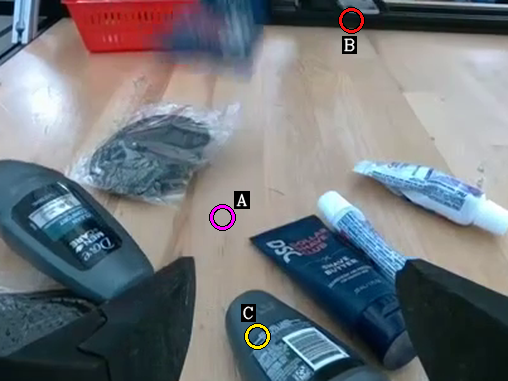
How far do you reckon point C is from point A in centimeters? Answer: 10.6
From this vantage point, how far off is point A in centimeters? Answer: 25.3
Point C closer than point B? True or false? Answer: True
